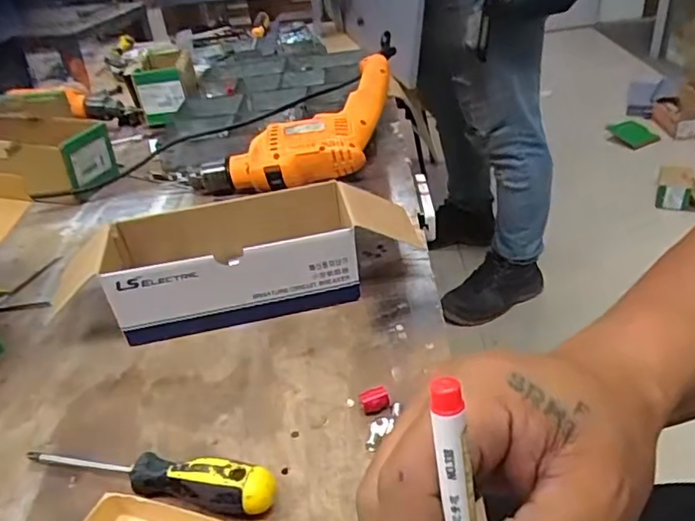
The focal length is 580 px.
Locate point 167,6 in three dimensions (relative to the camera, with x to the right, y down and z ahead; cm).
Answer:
(-63.2, -89.2, 204.8)

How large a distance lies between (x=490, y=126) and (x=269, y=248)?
0.882m

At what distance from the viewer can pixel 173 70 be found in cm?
97.6

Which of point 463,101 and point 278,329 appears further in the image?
point 463,101

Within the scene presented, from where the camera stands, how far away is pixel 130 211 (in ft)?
2.499

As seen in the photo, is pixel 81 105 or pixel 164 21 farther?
pixel 164 21

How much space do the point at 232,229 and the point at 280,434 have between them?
0.228 m

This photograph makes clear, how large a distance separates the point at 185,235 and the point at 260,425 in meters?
0.225

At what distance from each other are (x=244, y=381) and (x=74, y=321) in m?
0.196

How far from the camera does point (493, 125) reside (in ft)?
4.103

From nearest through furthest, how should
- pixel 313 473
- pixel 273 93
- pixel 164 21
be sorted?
pixel 313 473 → pixel 273 93 → pixel 164 21

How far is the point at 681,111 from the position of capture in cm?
217.4

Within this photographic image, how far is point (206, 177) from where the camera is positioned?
0.754 m

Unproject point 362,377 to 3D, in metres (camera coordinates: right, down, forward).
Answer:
(0.012, 0.094, 0.470)

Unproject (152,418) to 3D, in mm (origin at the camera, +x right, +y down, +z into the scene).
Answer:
(-154, 125, 461)

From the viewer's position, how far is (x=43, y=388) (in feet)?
1.639

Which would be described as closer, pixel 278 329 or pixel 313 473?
pixel 313 473

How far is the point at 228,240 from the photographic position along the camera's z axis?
23.32 inches

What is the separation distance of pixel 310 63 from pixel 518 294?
2.638ft

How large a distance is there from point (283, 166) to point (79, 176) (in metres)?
0.293

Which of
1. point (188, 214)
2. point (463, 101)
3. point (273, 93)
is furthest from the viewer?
point (463, 101)

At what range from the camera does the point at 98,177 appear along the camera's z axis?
820 millimetres

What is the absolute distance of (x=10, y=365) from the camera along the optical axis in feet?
1.713
